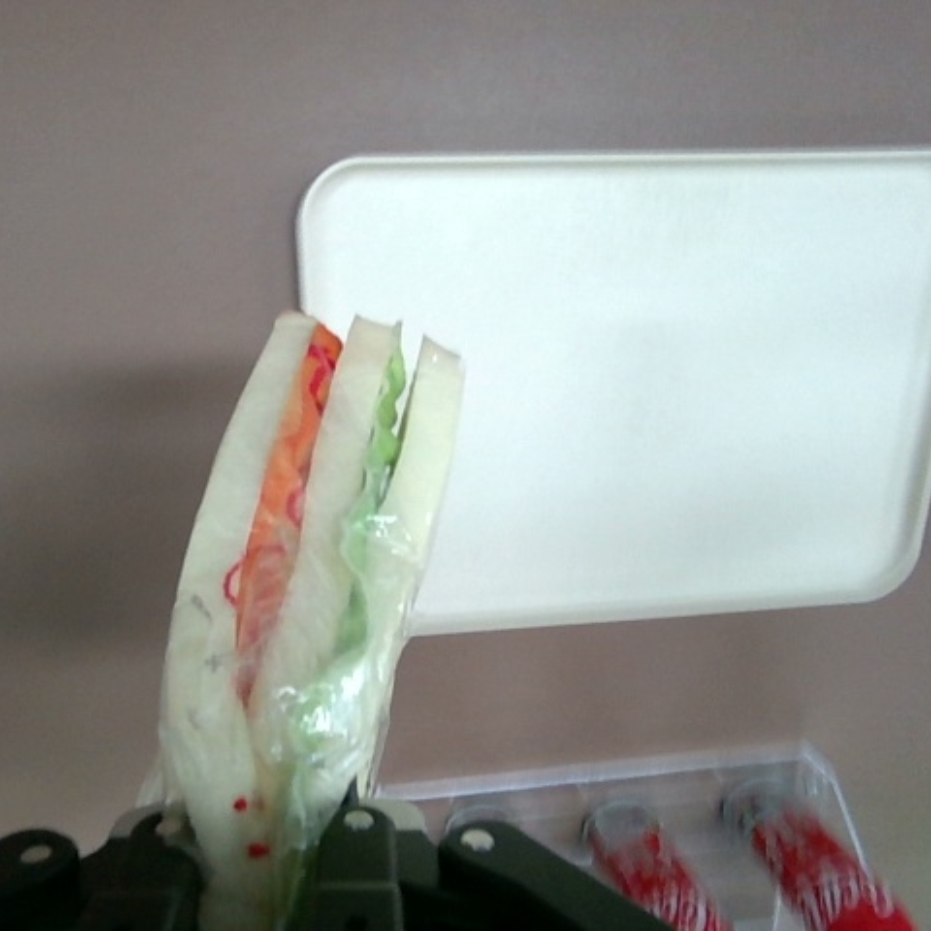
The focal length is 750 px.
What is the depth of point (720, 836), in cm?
52.7
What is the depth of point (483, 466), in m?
0.441
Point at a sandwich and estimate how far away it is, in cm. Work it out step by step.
Pixel: (307, 553)
Edges: (176, 596), (398, 652)
Size in pixels = √((398 − 176)² + (652 − 596)²) = 229 px
Real size ≈ 4.2 cm
Distance = focal length × real size / size in pixels = 750 × 4.2 / 229 = 13.8 cm
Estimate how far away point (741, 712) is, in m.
0.511
